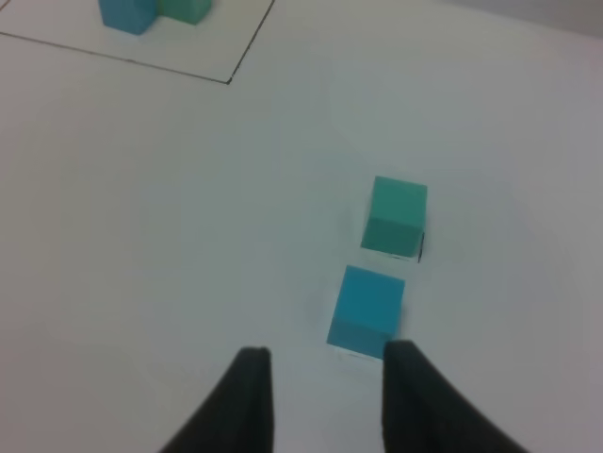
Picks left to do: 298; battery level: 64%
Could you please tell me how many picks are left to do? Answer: There are 298 picks left to do.
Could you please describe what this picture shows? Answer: A black two-fingered gripper is above a pale surface with a green block and a blue block near the middle, and another blue and green block at the top left by some thin dark lines.
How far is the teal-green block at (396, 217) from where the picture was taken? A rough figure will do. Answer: 40 centimetres
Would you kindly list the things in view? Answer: Green blocks, blue blocks, gripper fingers, pale surface, dark lines
